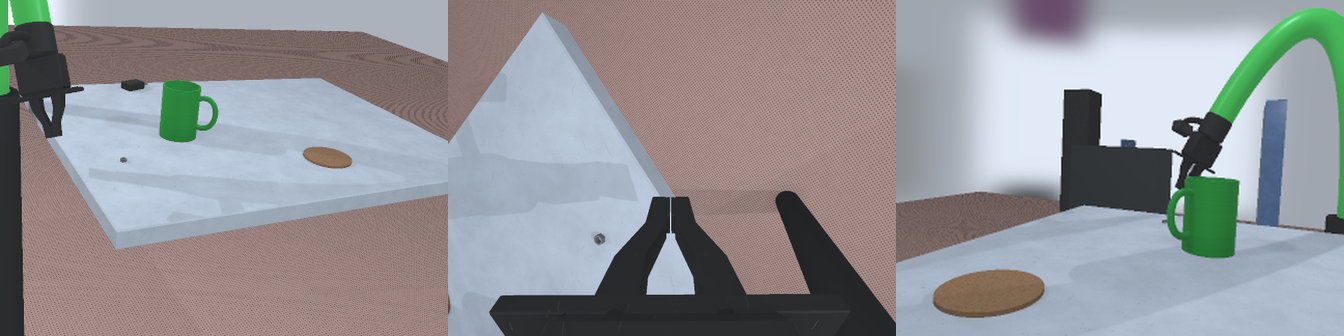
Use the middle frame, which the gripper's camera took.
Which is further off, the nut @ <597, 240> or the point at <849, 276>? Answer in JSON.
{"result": "point at <849, 276>"}
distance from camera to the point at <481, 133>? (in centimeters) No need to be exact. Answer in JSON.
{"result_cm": 25}
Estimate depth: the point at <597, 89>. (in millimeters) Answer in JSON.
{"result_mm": 204}
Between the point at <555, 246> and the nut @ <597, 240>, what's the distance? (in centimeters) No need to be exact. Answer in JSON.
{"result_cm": 6}
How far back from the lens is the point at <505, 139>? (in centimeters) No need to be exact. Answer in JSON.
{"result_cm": 24}
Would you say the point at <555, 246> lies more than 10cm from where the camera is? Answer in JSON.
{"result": true}
